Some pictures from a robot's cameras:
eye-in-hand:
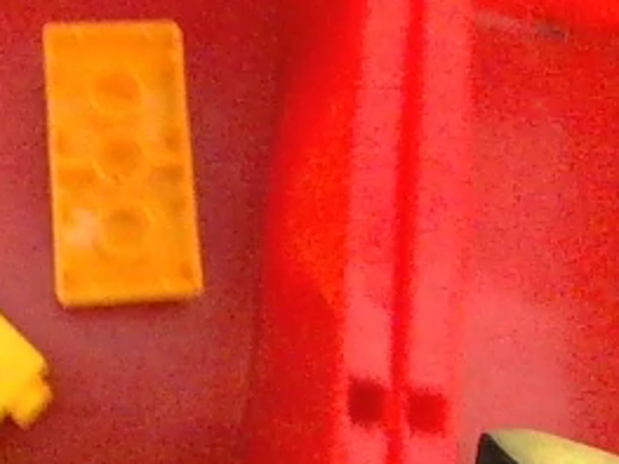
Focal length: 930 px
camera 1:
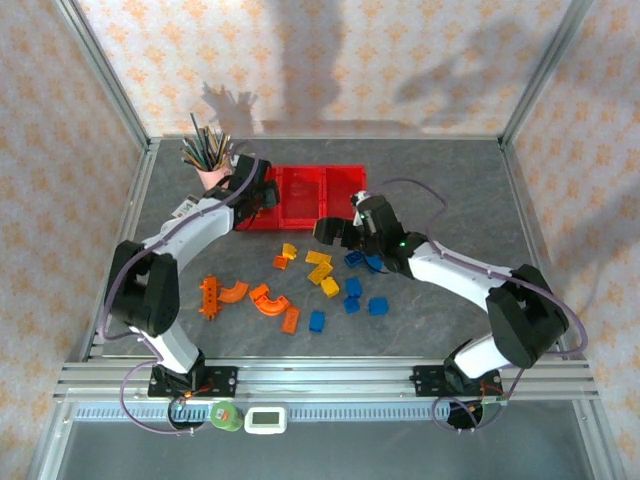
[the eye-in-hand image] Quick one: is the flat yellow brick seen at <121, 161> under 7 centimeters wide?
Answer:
Yes.
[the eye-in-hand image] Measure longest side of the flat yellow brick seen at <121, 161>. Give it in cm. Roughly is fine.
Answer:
6
